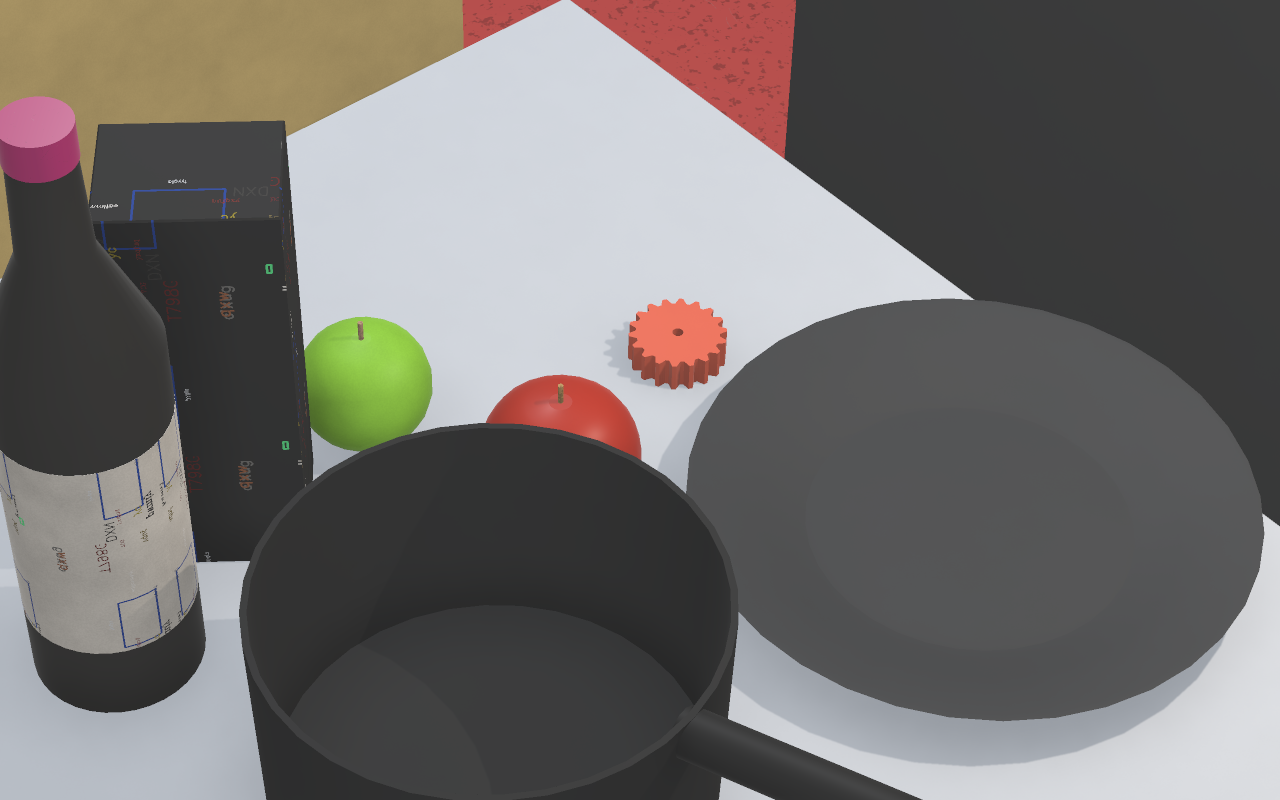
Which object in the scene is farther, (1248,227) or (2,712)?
(1248,227)

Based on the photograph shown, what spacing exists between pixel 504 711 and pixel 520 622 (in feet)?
0.169

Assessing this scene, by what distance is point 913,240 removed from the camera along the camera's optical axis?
1.817 m

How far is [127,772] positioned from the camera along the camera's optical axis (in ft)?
4.044

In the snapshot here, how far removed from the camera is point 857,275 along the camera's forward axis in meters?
1.466

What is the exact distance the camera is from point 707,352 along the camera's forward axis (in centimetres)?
140.1

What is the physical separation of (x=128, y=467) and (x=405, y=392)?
0.678ft

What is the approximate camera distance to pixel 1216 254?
1.599 m

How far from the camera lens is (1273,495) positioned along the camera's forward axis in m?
1.656

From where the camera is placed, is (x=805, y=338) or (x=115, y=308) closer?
(x=115, y=308)

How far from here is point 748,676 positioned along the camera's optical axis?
4.192 feet

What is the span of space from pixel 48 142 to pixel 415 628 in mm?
323

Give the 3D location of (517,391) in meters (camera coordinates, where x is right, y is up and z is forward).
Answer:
(-0.056, 0.004, 1.312)

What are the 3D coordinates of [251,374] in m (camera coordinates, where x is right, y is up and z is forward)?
(-0.167, 0.011, 1.235)

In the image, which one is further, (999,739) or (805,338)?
(805,338)

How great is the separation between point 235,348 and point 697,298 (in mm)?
305

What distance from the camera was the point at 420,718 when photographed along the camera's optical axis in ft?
4.106
